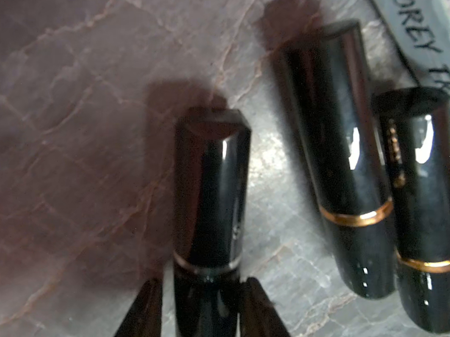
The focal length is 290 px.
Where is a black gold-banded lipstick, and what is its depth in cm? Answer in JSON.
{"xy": [414, 110], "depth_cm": 7.7}
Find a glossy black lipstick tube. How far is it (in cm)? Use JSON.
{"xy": [369, 228], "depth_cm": 8.2}
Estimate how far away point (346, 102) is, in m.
0.071
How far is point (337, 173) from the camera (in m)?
0.078
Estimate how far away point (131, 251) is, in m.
0.094
